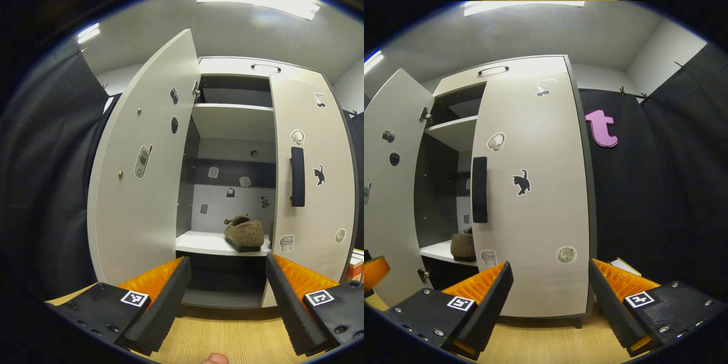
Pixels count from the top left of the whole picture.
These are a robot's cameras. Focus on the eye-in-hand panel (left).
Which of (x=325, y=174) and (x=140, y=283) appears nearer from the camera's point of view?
(x=140, y=283)

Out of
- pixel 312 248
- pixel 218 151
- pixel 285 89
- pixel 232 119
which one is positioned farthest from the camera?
pixel 218 151

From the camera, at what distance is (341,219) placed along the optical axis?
0.806ft

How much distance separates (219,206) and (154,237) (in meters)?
0.427

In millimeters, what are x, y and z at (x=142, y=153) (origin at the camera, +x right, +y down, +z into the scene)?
(-59, -45, 225)

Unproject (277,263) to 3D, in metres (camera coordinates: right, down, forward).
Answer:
(0.075, 0.080, 0.102)

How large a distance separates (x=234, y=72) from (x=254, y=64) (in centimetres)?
11.1

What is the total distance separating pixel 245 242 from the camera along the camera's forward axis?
1.005 ft

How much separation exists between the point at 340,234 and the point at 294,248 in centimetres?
14.5

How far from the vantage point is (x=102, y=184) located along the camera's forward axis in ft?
0.502

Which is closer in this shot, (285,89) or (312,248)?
(312,248)

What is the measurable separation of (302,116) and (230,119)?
24.2cm

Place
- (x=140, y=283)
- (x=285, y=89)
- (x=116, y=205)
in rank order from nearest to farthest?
1. (x=140, y=283)
2. (x=116, y=205)
3. (x=285, y=89)

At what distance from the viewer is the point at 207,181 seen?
66.2 cm

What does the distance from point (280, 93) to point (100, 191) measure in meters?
0.520

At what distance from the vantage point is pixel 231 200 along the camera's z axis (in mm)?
630

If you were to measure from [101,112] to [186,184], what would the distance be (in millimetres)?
976

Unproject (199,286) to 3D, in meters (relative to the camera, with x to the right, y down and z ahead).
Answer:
(0.027, 0.386, 0.427)

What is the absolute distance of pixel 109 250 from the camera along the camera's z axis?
15.3cm

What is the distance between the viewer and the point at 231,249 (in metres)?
0.355

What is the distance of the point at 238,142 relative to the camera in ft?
2.090

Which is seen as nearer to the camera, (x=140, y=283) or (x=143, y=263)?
(x=140, y=283)

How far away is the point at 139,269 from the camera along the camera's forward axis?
20.7 cm
